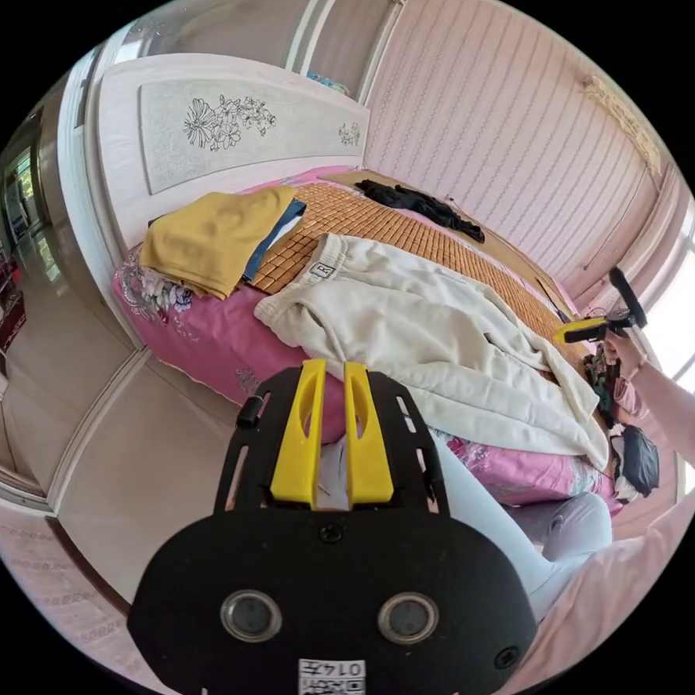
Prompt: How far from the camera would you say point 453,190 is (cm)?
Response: Somewhere near 170 centimeters.

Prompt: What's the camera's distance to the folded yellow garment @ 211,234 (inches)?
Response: I'd say 14 inches.

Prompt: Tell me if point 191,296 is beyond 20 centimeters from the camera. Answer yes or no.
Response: yes

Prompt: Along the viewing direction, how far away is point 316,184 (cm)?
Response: The depth is 100 centimeters.

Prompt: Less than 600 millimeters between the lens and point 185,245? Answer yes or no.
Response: yes

